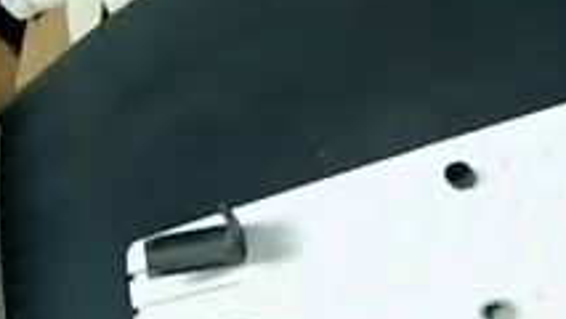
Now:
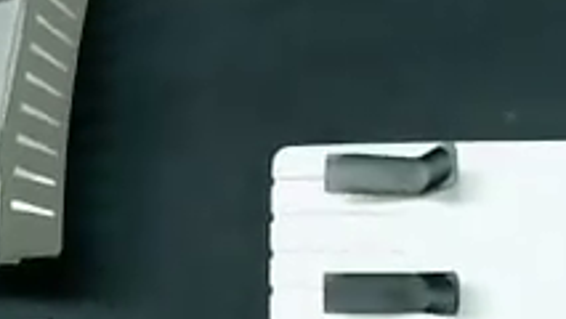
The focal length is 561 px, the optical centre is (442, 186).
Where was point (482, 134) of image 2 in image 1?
[298, 179]
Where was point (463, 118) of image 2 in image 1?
[286, 166]
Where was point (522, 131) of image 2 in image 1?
[336, 166]
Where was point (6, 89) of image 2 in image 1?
out of view
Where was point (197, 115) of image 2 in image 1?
[80, 230]
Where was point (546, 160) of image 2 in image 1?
[358, 191]
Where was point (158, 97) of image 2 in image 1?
[53, 220]
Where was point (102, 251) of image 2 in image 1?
out of view
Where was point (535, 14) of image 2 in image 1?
[335, 37]
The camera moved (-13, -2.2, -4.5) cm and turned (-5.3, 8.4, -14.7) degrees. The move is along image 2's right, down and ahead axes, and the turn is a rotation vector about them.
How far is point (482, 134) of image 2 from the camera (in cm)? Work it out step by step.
Same point in image 1: (298, 179)
Lens distortion: small
With the camera's turn undone = (298, 179) rotated by (5.3, -8.4, 14.7) degrees = (219, 76)
Disparity in x = 219 - 482 = -263 px
Pixels from centre = 219 - 442 = -223 px
Depth = (focal length × move right - pixels from centre × move ahead) / disparity = (561 × (-13) - (-223) × (-4.5)) / (-263) = (-7293 - 1003.5) / (-263) = -8296.5 / (-263) = 31.5 cm
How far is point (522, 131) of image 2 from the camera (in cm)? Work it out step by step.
Same point in image 1: (336, 166)
Lens distortion: small
With the camera's turn undone = (336, 166) rotated by (5.3, -8.4, 14.7) degrees = (263, 74)
Disparity in x = 263 - 522 = -259 px
Pixels from centre = 263 - 442 = -179 px
Depth = (focal length × move right - pixels from centre × move ahead) / disparity = (561 × (-13) - (-179) × (-4.5)) / (-259) = (-7293 - 805.5) / (-259) = -8098.5 / (-259) = 31.3 cm
